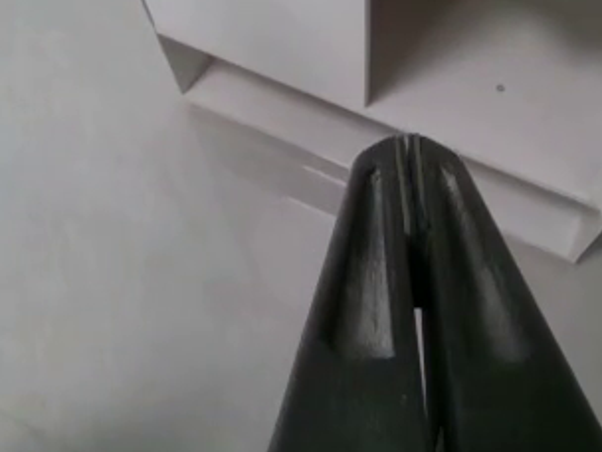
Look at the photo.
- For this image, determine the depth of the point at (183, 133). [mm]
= 892
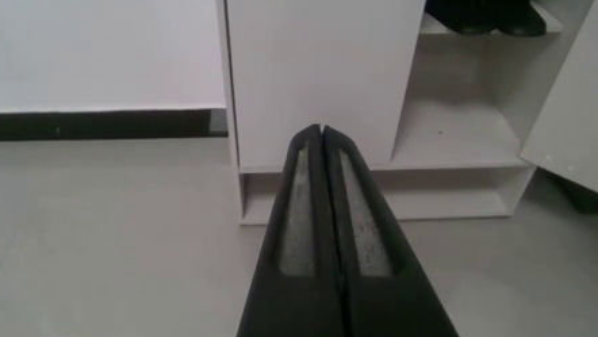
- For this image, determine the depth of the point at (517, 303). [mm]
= 789
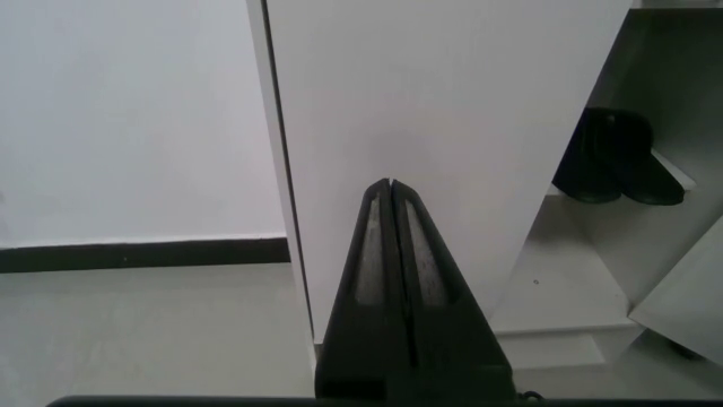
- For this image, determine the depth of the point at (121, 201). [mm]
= 717
